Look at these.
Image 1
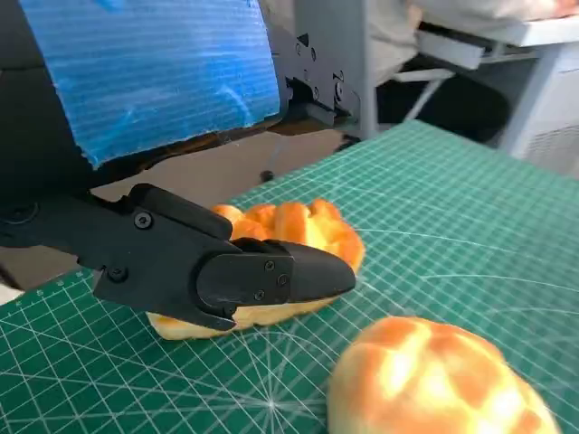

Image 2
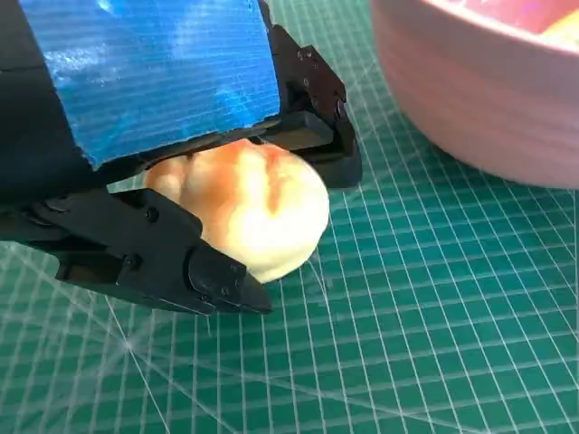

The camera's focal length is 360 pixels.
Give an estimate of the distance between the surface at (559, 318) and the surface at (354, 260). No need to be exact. I'd say 0.09 m.
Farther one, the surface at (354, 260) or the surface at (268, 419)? The surface at (354, 260) lies farther out.
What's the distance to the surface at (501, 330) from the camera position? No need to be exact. It's roughly 0.15 m from the lens.
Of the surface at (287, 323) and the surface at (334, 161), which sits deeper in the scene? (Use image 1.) The surface at (334, 161), I'd say.
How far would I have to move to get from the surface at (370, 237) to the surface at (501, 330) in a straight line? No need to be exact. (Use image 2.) Close to 0.07 m.
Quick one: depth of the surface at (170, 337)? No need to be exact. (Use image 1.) Looks like 0.15 m.
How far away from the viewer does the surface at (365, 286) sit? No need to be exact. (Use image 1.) Close to 0.19 m.
